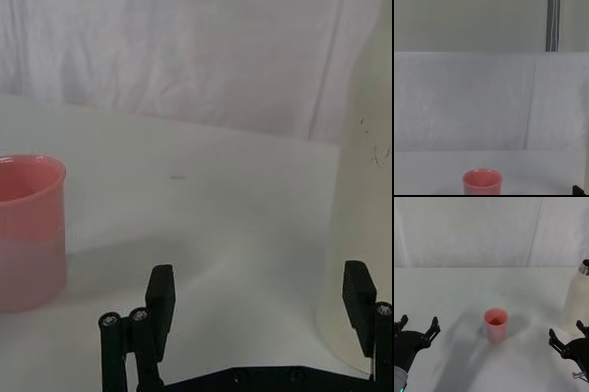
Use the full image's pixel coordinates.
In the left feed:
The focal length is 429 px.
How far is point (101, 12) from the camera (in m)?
0.672
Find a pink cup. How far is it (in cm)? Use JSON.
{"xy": [6, 229], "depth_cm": 24.1}
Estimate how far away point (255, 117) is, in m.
0.650
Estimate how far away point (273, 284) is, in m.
0.305
